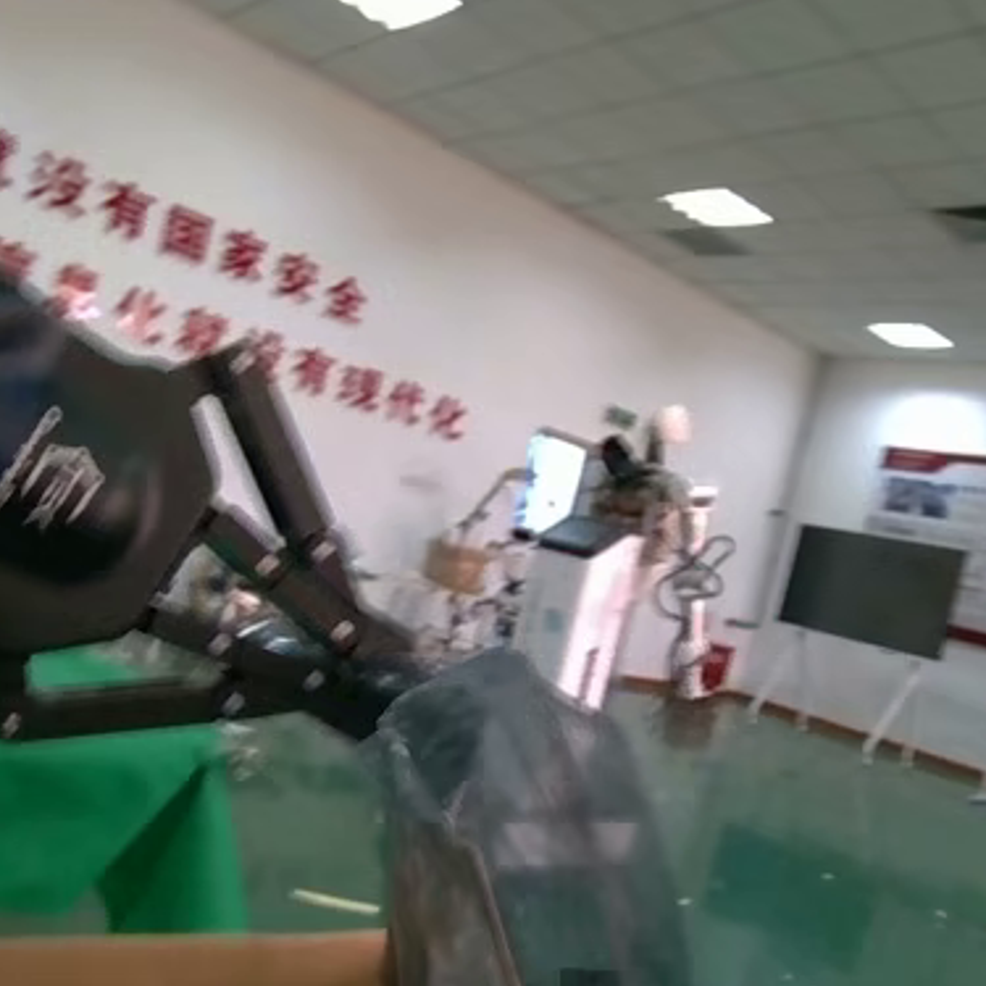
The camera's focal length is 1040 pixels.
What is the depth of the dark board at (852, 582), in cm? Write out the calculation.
Real size ≈ 117.9 cm
Opposite edges: (793, 567), (951, 607)
Apparent size = √((951 - 793)² + (607 - 567)²) = 163 px
Distance from the camera = focal length × real size / apparent size = 1040 × 117.9 / 163 = 752.2 cm
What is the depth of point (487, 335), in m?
6.93
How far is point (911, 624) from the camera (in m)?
7.04
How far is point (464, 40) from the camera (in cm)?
532.6
